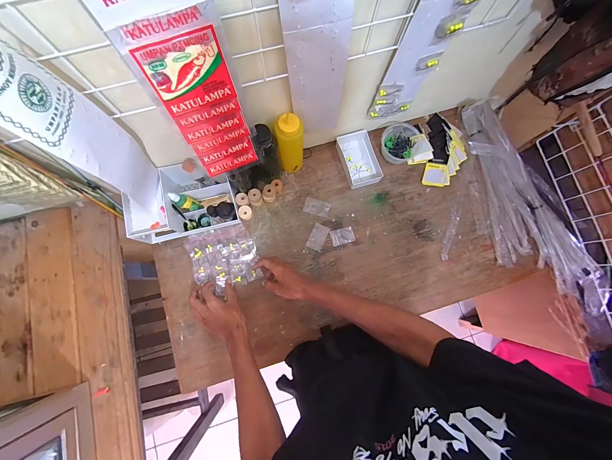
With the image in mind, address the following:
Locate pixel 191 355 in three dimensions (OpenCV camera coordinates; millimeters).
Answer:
(-265, 290, 625)

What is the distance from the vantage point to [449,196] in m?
0.712

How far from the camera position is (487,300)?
3.462 ft

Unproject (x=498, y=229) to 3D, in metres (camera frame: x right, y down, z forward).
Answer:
(0.485, -0.001, 0.684)

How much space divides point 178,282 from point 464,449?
61.9 cm

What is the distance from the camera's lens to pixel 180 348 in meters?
0.626

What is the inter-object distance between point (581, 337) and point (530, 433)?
788 mm

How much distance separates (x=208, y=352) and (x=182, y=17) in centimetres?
61.8

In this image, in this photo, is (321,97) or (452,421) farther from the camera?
(321,97)

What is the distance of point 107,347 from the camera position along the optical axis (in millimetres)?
550

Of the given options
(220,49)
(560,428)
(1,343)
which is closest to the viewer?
(560,428)

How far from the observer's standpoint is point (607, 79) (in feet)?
1.461

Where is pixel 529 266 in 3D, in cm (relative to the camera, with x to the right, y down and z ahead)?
(55.4, 9.0, 67.3)

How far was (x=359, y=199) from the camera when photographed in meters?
0.710

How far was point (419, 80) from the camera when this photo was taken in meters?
0.553

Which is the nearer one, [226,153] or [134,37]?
[134,37]

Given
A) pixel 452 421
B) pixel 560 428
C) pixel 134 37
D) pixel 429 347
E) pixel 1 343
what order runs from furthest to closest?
pixel 1 343
pixel 429 347
pixel 134 37
pixel 452 421
pixel 560 428

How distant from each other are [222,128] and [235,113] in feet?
0.113

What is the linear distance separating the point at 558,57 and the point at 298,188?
0.577 m

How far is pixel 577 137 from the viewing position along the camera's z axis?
0.631 metres

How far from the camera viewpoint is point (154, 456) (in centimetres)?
119.1

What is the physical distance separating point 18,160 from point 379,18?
59.8 cm

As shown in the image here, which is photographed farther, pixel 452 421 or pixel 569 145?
pixel 569 145
